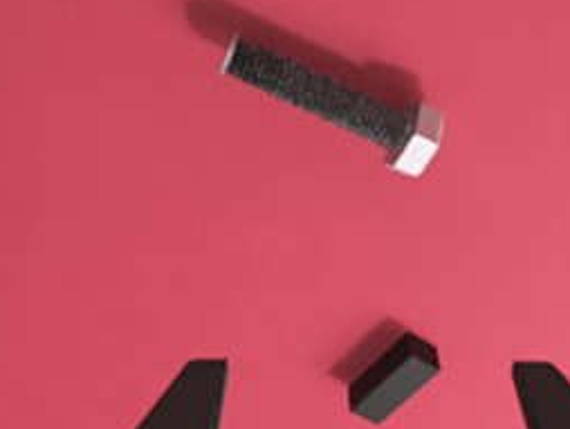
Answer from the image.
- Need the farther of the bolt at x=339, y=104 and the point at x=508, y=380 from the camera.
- The point at x=508, y=380 sits farther back.
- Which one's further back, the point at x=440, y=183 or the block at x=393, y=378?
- Probably the block at x=393, y=378.
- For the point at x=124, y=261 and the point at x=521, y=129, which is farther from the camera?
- The point at x=124, y=261 is further.
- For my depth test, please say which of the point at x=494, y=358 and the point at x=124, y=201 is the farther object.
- Probably the point at x=494, y=358.
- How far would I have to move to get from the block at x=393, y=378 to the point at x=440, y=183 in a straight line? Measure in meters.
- I get 0.100 metres.
